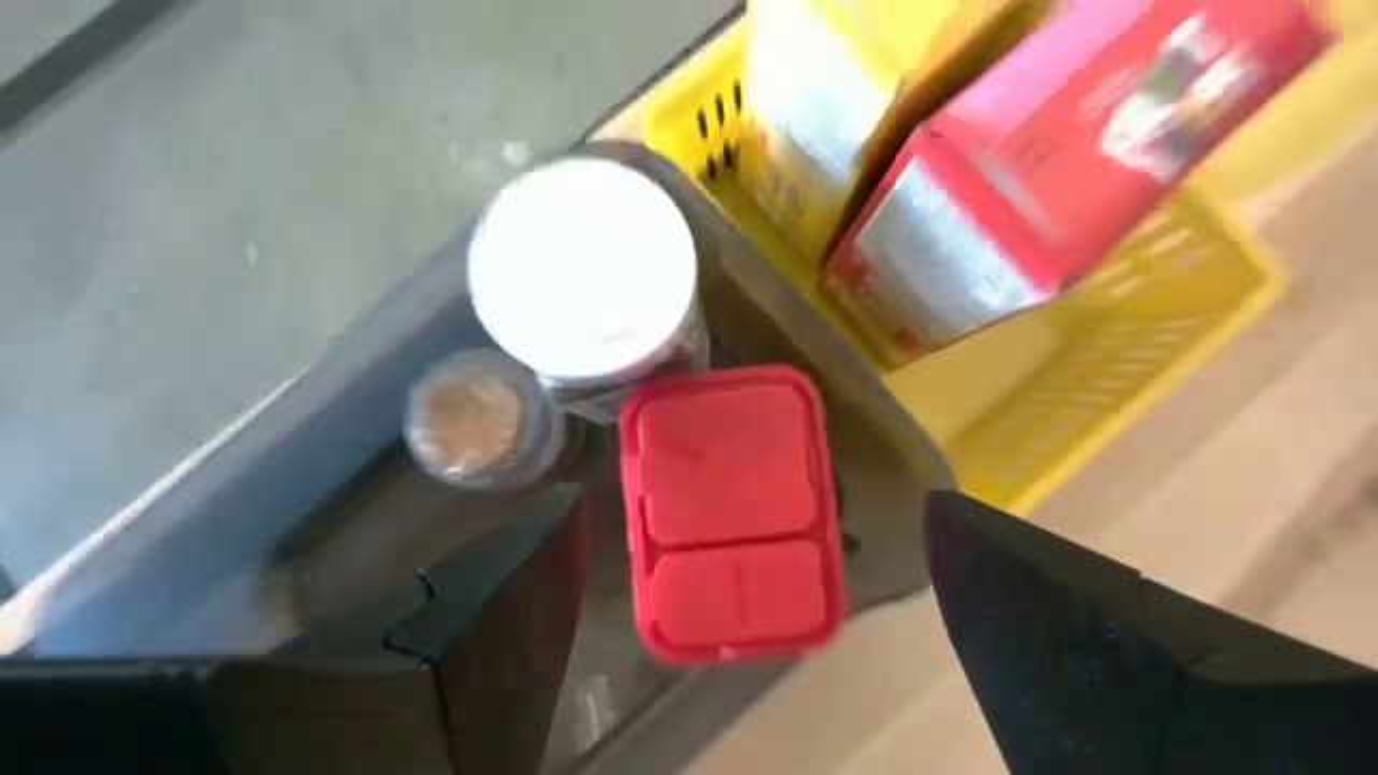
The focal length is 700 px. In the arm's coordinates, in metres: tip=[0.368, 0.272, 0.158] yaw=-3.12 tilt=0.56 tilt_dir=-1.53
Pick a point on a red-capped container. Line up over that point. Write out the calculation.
Red-capped container: pixel (730, 506)
Spot straight below the gripper: (742, 523)
Offset right in the picture: about -0.002 m
Offset up in the picture: about 0.004 m
Picture right, in the arm's axes = (cos(yaw), sin(yaw)) = (cos(-3.12), sin(-3.12)) = (-1.000, -0.022)
Picture up, in the arm's axes = (-sin(yaw), cos(yaw)) = (0.022, -1.000)
Move = offset right * picture right + offset up * picture up = -0.002 * (-1.000, -0.022) + 0.004 * (0.022, -1.000) = (0.002, -0.004) m
Target = tip + move = (0.368, 0.272) + (0.002, -0.004) = (0.370, 0.268) m
Length of the move = sqrt(0.002^2 + (-0.004)^2) = 0.004 m
Already lined up (within 0.02 m)? 0.004 < 0.02, so yes
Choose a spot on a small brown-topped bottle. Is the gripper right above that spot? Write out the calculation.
Small brown-topped bottle: pixel (476, 416)
Spot straight below the gripper: (742, 523)
Offset right in the picture: about -0.069 m
Offset up in the picture: about 0.029 m
Picture right, in the arm's axes = (cos(yaw), sin(yaw)) = (cos(-3.12), sin(-3.12)) = (-1.000, -0.022)
Picture up, in the arm's axes = (-sin(yaw), cos(yaw)) = (0.022, -1.000)
Move = offset right * picture right + offset up * picture up = -0.069 * (-1.000, -0.022) + 0.029 * (0.022, -1.000) = (0.070, -0.027) m
Target = tip + move = (0.368, 0.272) + (0.070, -0.027) = (0.438, 0.245) m
Length of the move = sqrt(0.070^2 + (-0.027)^2) = 0.075 m
Lined up (within 0.02 m)? 0.075 >= 0.02, so no
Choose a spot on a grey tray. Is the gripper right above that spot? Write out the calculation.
Grey tray: pixel (261, 541)
Spot straight below the gripper: (742, 523)
Offset right in the picture: about -0.157 m
Offset up in the picture: about -0.005 m
Picture right, in the arm's axes = (cos(yaw), sin(yaw)) = (cos(-3.12), sin(-3.12)) = (-1.000, -0.022)
Picture up, in the arm's axes = (-sin(yaw), cos(yaw)) = (0.022, -1.000)
Move = offset right * picture right + offset up * picture up = -0.157 * (-1.000, -0.022) + (-0.005) * (0.022, -1.000) = (0.157, 0.008) m
Target = tip + move = (0.368, 0.272) + (0.157, 0.008) = (0.525, 0.280) m
Length of the move = sqrt(0.157^2 + 0.008^2) = 0.157 m
Lined up (within 0.02 m)? 0.157 >= 0.02, so no
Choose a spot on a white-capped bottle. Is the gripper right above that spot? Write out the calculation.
White-capped bottle: pixel (584, 265)
Spot straight below the gripper: (742, 523)
Offset right in the picture: about -0.032 m
Offset up in the picture: about 0.050 m
Picture right, in the arm's axes = (cos(yaw), sin(yaw)) = (cos(-3.12), sin(-3.12)) = (-1.000, -0.022)
Picture up, in the arm's axes = (-sin(yaw), cos(yaw)) = (0.022, -1.000)
Move = offset right * picture right + offset up * picture up = -0.032 * (-1.000, -0.022) + 0.050 * (0.022, -1.000) = (0.033, -0.049) m
Target = tip + move = (0.368, 0.272) + (0.033, -0.049) = (0.401, 0.223) m
Length of the move = sqrt(0.033^2 + (-0.049)^2) = 0.059 m
Lined up (within 0.02 m)? 0.059 >= 0.02, so no
